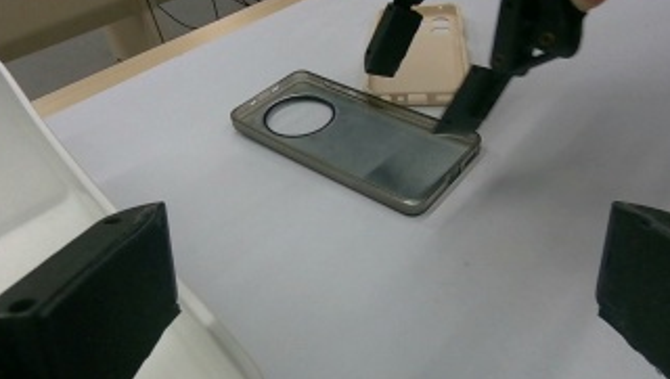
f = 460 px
Q: How far into the scene is point (195, 227), counting from the camera, in millimetres? Leave out the unit.
A: 272
Q: distance from camera to point (126, 164), in millimetres? Leave out the unit.
A: 329
Q: Find the distance between point (543, 93) and point (666, 183). Give it in millimetres. Leave out the unit.
A: 113
Q: In this picture, how far from the camera is point (543, 93), in millimetres? Leave out the unit.
A: 337
Q: depth of point (183, 101) relative to point (365, 63), how much more
Give it in millimetres. Leave out the unit.
A: 121
Q: How far is point (666, 183) from me, looking through this camera, in millimetres? Leave out the unit.
A: 254
Q: Point (365, 63) and point (218, 86): distance, in millimetres? Leave out the unit.
A: 181
